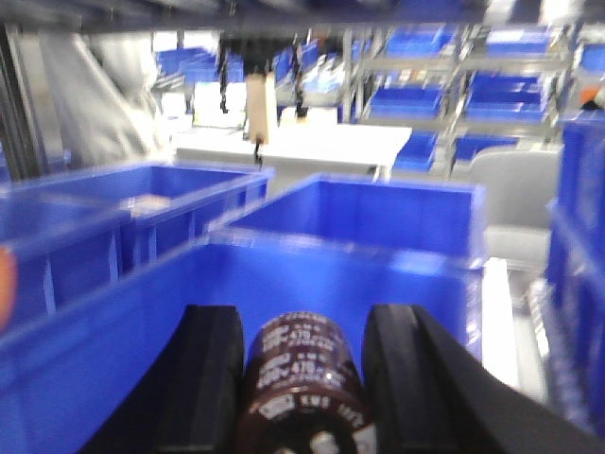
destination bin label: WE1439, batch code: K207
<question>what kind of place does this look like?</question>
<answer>a workshop or warehouse with storage bins</answer>
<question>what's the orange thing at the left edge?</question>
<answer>a blurry orange rounded object, only partly in view</answer>
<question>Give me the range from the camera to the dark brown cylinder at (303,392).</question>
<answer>Roughly 102 mm from the viewpoint.</answer>
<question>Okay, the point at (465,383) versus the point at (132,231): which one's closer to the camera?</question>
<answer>The point at (465,383).</answer>
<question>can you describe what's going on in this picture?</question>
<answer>a black two-fingered gripper is at the bottom of the view with a dark, shiny rounded object between its fingers. there are big blue bins right behind it, and more blue containers on shelves further back. the background also has white posts and a pale tabletop.</answer>
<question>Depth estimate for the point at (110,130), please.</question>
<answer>1311 mm from the camera.</answer>
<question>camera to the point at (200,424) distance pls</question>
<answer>Looks like 77 mm.</answer>
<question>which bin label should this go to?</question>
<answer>WE1439</answer>
